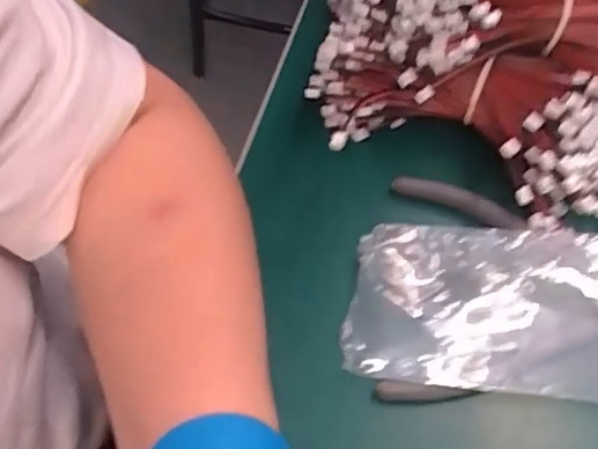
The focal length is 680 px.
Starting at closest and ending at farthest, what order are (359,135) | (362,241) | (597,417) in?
(597,417)
(362,241)
(359,135)

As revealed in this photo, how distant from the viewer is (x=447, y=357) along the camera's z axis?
0.297m

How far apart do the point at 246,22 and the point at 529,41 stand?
92.5 cm

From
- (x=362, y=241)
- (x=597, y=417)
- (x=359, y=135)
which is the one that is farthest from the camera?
(x=359, y=135)

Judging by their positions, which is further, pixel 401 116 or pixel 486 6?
pixel 401 116

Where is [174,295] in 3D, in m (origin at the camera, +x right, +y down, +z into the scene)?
(-0.049, 0.028, 0.268)

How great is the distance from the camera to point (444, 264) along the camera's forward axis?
325 millimetres

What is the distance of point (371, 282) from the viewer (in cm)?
31.6

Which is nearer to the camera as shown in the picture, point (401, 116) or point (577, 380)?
point (577, 380)

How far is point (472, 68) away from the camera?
32.4 cm

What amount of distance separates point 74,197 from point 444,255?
0.171 metres

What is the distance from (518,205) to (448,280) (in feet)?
0.164

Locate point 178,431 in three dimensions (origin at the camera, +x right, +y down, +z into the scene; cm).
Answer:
(-3.7, 6.4, 21.1)

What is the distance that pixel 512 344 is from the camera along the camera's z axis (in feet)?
0.974

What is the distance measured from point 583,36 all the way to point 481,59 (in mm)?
47

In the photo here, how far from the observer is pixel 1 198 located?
26.2 cm

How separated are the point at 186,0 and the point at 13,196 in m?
1.081

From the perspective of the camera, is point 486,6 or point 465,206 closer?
point 486,6

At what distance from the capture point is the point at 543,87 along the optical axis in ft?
1.046

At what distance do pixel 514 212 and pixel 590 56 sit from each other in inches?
3.21

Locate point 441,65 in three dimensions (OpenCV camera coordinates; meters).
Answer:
(0.066, -0.074, 0.312)

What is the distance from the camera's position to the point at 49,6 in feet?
0.922

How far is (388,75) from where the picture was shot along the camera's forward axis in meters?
0.336
